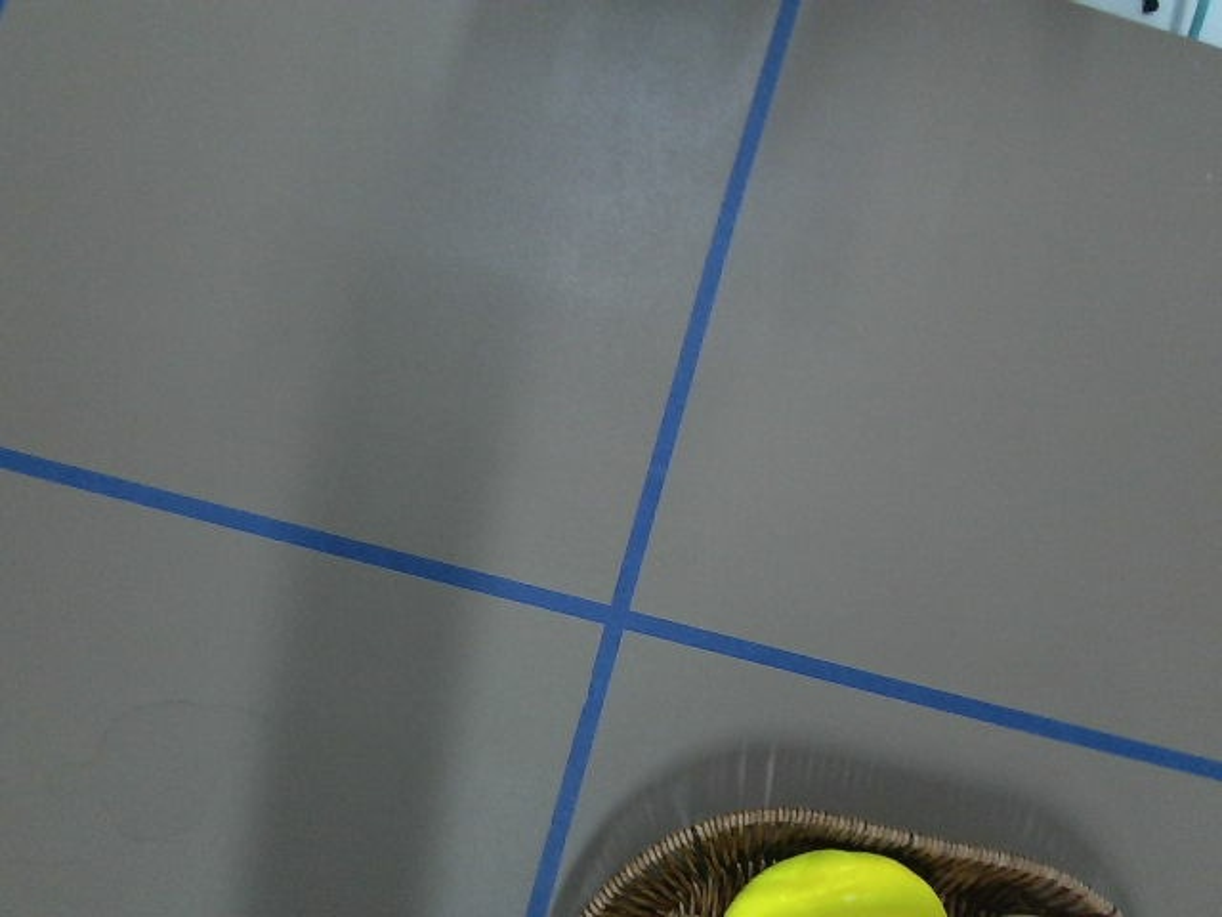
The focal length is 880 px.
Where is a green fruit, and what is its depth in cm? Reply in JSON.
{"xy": [825, 883], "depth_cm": 40.4}
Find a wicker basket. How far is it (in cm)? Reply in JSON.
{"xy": [690, 877], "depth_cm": 43.2}
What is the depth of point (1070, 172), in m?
0.483
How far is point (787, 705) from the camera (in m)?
0.454
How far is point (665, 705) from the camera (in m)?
0.450
